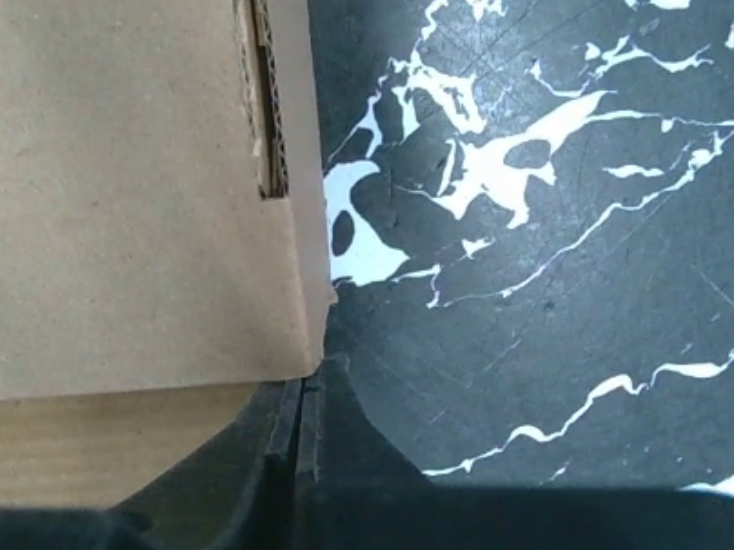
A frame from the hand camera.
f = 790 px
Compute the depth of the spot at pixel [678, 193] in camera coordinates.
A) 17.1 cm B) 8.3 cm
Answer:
A)
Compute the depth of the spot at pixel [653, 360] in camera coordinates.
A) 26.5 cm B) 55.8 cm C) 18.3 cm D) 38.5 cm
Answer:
C)
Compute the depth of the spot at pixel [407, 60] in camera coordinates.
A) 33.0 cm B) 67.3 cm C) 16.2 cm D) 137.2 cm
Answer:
C)
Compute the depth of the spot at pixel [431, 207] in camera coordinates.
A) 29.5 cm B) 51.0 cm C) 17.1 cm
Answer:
C)
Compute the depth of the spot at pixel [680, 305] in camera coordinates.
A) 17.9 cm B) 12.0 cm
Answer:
A)
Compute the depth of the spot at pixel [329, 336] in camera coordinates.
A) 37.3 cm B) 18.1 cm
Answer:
B)
